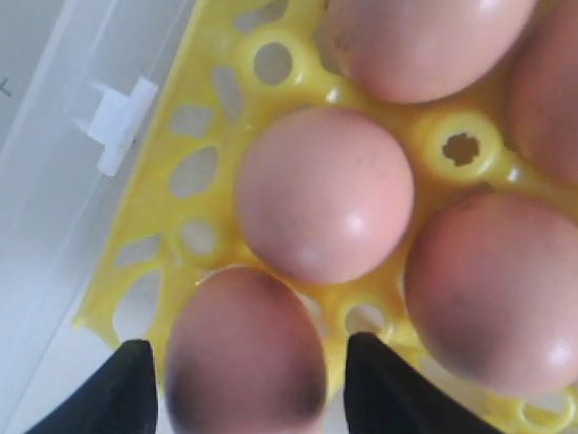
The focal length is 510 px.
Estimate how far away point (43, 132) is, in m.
0.186
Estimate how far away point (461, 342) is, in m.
0.109
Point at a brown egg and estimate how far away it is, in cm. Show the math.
Position in the image: (245, 383)
Edge pixels: (165, 381), (326, 381)
Size in pixels = 326 - 165 = 161 px
Actual size ~ 3.6 cm
Distance from the camera = focal length * actual size / size in pixels = 510 * 3.6 / 161 = 11.4 cm
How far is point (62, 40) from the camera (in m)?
0.177
